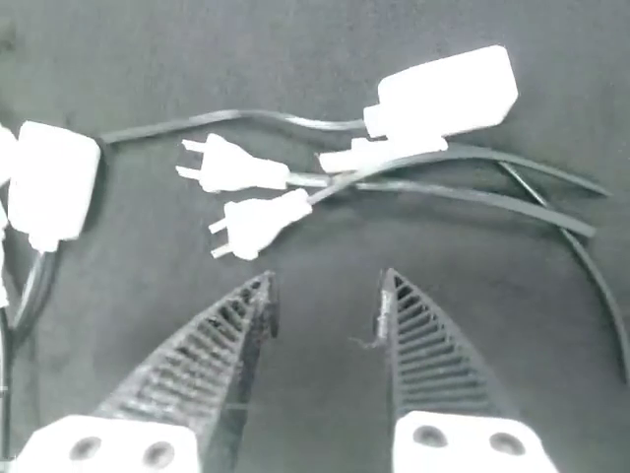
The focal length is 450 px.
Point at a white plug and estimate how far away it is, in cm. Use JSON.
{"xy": [254, 221], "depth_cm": 19.2}
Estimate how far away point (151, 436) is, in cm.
7.4
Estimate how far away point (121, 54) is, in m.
0.229
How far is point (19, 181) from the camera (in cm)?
21.3
